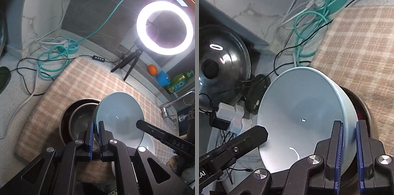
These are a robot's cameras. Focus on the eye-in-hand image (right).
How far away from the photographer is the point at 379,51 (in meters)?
0.266

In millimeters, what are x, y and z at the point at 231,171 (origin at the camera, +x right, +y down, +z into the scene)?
(-247, 262, 563)

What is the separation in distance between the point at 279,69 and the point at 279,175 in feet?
1.525

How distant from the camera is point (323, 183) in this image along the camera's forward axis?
0.072 meters

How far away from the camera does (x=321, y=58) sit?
0.360 metres

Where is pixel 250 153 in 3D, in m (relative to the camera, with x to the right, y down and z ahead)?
(-0.148, 0.169, 0.506)

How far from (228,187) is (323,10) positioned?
2.191 feet

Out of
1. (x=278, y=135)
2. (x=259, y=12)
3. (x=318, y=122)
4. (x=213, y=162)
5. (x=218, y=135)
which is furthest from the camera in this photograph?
(x=218, y=135)

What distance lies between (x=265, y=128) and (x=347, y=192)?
16.5 cm

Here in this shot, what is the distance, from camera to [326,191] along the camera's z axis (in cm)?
6.9

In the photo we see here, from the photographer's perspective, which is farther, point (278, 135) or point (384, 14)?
point (384, 14)

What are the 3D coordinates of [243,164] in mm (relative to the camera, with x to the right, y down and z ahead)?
(-180, 211, 522)

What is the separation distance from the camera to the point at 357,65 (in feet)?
0.956

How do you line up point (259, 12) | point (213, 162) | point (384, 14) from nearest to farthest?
1. point (213, 162)
2. point (384, 14)
3. point (259, 12)

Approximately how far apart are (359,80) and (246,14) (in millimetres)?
379

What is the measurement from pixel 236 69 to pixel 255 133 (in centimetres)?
49.1

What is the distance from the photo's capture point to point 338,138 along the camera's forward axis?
0.099 metres

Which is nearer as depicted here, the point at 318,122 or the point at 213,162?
the point at 213,162

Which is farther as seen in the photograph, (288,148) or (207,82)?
(207,82)

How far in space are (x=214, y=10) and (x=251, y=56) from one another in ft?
0.873

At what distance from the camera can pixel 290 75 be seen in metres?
0.161

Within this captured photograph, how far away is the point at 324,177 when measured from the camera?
0.075 meters

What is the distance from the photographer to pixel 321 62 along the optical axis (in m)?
0.356
